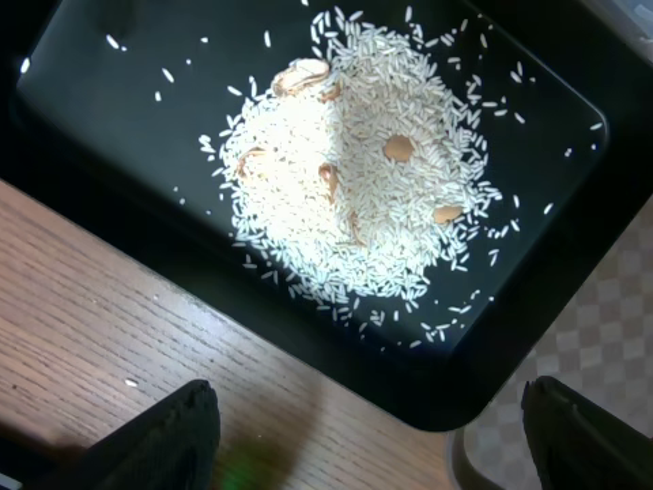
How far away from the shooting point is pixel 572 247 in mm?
205

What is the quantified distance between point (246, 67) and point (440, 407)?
0.19m

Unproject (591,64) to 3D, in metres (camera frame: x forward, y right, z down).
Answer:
(0.188, 0.120, -0.082)

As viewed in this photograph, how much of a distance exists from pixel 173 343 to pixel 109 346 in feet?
0.11

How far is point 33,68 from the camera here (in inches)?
8.34

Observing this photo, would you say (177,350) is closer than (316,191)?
No

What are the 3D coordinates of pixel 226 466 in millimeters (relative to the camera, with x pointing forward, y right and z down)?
(254, -56, 124)

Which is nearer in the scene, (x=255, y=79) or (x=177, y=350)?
(x=255, y=79)

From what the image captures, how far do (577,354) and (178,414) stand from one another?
0.23 m

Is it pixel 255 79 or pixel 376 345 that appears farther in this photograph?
pixel 376 345

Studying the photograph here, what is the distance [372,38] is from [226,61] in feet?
0.22

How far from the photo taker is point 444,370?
0.23 m

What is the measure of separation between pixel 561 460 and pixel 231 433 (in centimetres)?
20.6

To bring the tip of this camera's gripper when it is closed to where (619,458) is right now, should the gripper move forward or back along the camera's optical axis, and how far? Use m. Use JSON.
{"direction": "back", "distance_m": 0.036}

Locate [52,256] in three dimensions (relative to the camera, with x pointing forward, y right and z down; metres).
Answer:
(0.232, -0.135, 0.006)

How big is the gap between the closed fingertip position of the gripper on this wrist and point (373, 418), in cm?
16.5

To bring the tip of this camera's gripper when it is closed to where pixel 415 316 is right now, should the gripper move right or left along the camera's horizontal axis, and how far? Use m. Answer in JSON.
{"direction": "right", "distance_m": 0.039}

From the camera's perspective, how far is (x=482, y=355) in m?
0.22

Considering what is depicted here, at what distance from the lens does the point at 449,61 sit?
205mm

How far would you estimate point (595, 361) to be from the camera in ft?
0.76

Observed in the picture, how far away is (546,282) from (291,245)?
12.7 centimetres

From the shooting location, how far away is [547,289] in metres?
0.20

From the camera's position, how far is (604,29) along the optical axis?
0.17m

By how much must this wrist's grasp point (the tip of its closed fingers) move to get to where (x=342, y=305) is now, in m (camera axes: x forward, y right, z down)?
(0.135, 0.000, -0.003)

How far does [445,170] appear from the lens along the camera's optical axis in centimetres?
21.3
